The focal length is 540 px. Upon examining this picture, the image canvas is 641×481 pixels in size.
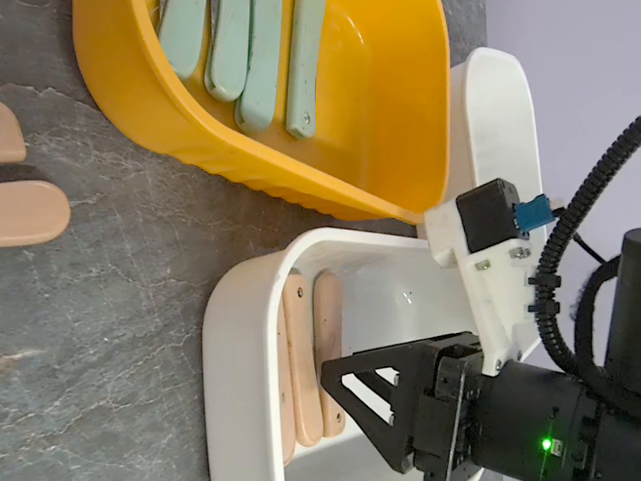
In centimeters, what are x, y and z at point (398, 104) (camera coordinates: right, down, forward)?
(5.5, -8.7, 40.6)

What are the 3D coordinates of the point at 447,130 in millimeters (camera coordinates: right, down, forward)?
(86, -67, 383)

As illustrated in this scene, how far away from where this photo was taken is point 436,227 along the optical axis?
0.279 meters

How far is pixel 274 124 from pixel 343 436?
0.197 metres

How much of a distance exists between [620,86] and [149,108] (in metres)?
0.576

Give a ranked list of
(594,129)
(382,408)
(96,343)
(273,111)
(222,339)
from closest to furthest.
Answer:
(96,343) → (222,339) → (273,111) → (382,408) → (594,129)

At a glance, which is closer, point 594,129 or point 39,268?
point 39,268

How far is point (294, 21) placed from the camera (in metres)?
0.363

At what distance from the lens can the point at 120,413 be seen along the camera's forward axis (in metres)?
0.240

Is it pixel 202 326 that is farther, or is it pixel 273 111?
pixel 273 111

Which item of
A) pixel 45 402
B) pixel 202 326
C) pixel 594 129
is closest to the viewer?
pixel 45 402

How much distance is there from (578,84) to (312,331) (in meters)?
0.491

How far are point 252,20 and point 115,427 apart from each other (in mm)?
222

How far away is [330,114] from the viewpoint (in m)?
0.386

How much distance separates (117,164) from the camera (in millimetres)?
260

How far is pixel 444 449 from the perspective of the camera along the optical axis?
23.6cm

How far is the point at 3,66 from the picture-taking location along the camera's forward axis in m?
0.226

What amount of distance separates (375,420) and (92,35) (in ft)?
0.651

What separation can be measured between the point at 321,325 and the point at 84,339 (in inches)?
5.66

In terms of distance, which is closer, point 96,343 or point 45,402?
point 45,402

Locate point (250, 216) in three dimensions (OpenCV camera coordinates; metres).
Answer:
(-0.041, -0.011, 0.323)

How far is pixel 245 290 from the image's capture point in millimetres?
257

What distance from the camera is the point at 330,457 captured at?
1.139ft
